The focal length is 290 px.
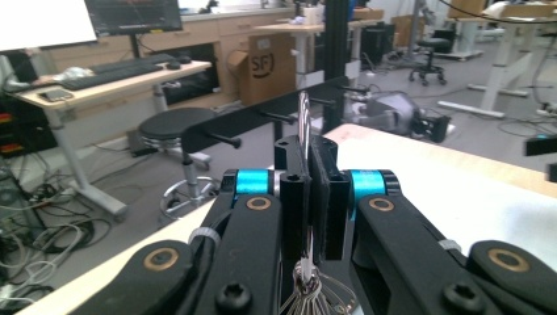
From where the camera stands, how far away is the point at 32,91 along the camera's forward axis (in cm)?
119.4

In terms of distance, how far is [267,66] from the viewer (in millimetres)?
2533

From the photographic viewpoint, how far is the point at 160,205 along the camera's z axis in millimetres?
1467

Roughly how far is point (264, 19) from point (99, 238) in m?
2.393

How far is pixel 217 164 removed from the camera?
5.931 ft

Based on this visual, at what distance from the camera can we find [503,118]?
2.208 meters

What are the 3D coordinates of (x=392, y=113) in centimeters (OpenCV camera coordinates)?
(73.5, -28.5, 184.3)

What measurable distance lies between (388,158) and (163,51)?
7.315ft

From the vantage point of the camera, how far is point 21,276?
1.116 meters

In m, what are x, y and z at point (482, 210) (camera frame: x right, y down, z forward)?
(0.297, 0.078, 0.412)

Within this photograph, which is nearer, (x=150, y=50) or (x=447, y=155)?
(x=447, y=155)

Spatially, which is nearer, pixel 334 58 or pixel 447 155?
pixel 447 155

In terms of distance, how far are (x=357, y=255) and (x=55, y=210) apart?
6.039 ft

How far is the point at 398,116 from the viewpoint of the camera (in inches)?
73.09

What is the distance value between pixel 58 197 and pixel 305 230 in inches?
74.59

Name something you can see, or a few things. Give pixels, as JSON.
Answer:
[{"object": "thin metal key ring", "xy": [302, 118]}]

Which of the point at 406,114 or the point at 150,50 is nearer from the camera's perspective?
the point at 406,114

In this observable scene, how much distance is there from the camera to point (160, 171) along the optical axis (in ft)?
5.826
